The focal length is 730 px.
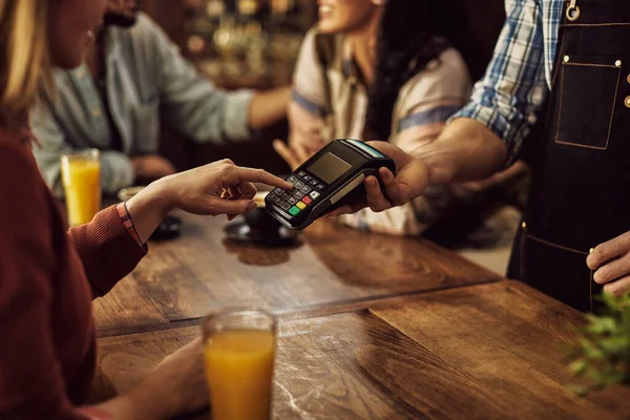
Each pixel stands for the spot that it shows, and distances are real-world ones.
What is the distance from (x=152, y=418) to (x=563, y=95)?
112 cm

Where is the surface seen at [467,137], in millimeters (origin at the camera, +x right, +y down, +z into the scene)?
(354, -169, 1685)

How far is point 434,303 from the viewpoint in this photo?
138 cm

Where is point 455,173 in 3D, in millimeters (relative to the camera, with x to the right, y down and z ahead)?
(322, -83, 1667)

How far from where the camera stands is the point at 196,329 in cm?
124

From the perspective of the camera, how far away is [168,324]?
1267mm

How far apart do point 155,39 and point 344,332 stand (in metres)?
2.00

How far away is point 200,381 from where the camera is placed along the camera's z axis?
95cm

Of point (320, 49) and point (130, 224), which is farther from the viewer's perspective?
point (320, 49)

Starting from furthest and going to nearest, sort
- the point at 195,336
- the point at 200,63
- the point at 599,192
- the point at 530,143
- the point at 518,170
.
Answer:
1. the point at 200,63
2. the point at 518,170
3. the point at 530,143
4. the point at 599,192
5. the point at 195,336

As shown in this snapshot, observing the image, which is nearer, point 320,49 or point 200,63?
point 320,49

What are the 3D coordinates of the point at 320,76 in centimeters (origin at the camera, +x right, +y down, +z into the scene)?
(2, -47, 256)

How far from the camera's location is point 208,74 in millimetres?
4340

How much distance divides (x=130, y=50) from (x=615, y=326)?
7.82ft

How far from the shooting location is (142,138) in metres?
2.93

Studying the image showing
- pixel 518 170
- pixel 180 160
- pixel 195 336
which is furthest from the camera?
pixel 180 160

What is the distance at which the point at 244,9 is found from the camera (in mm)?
4797

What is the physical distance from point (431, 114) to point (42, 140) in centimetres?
132

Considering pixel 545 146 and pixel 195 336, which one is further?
pixel 545 146

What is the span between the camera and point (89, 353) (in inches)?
37.1

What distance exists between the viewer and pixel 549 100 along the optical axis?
1635 mm

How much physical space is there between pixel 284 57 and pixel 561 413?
3972 millimetres

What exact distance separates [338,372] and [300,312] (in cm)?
27
